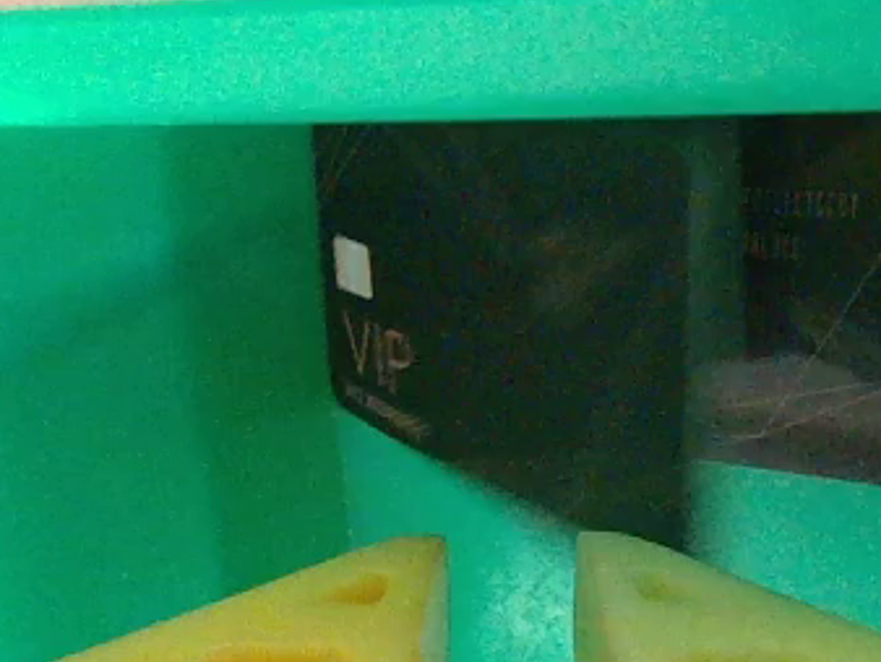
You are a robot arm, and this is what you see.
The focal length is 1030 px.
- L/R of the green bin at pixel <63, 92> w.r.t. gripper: left
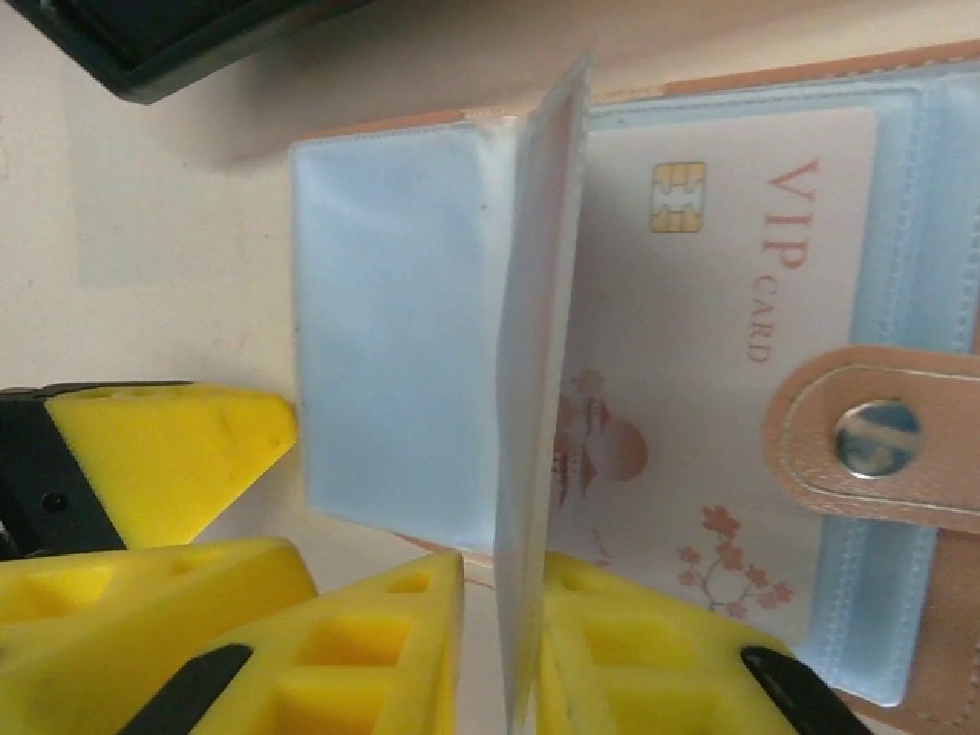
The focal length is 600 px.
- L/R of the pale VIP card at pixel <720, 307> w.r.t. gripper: right
